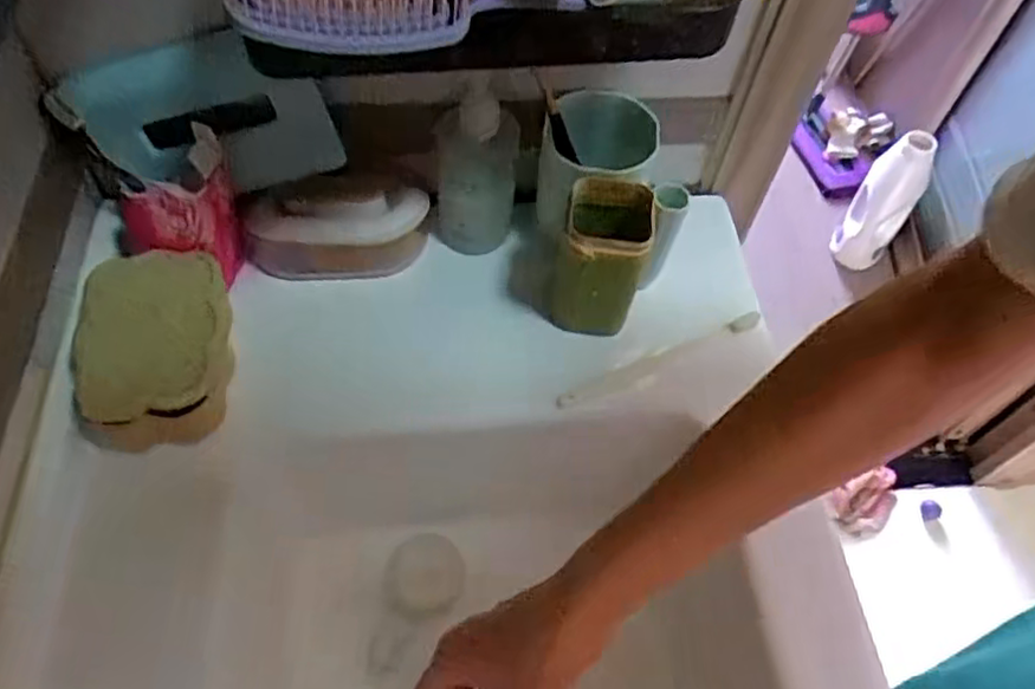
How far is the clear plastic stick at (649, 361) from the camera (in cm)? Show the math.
Opposite edges: (558, 407), (761, 315)
True span ≈ 16.1 cm
Span in pixels = √((761 - 558)² + (407 - 315)²) = 223 px
Focal length ≈ 790 px
Distance = focal length · true span / span in pixels = 790 · 16.1 / 223 = 57.0 cm
